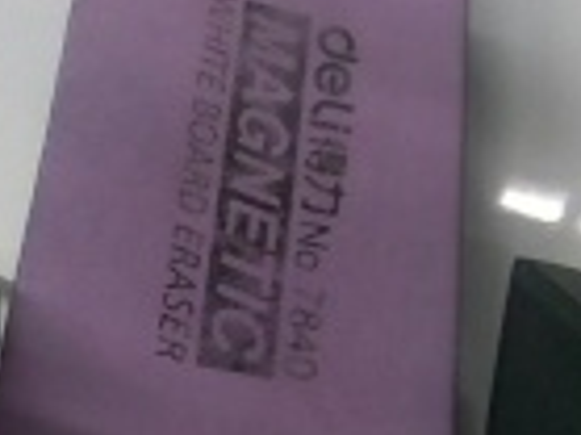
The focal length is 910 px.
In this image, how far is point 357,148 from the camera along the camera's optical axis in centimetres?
10.2

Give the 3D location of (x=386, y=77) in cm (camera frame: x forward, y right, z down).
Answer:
(10.6, 1.0, -1.6)

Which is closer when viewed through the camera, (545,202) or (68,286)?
(68,286)

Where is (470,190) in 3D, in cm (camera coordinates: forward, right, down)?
(14.2, 2.6, -0.4)

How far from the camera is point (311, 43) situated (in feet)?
0.348

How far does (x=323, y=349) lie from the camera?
0.303 ft

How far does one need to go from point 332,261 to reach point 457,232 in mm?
14

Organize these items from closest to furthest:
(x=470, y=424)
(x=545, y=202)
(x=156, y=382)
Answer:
(x=156, y=382) → (x=470, y=424) → (x=545, y=202)

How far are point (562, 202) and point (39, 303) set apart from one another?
8.0cm

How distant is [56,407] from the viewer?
86mm

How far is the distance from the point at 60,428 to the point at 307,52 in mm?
50

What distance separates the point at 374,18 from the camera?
4.34 inches

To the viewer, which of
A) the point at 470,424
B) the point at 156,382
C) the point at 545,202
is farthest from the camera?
the point at 545,202

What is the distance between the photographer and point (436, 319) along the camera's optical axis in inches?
3.78

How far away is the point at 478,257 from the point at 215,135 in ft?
0.178

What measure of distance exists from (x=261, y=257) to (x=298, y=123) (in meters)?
0.016

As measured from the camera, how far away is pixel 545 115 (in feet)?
0.471

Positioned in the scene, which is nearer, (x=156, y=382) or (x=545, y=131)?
(x=156, y=382)

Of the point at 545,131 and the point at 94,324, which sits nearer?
the point at 94,324

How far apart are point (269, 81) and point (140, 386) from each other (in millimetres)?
37

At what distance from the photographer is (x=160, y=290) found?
9.1 centimetres

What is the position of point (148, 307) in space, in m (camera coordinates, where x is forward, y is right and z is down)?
(0.090, -0.014, 0.009)

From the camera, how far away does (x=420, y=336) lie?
0.095 m
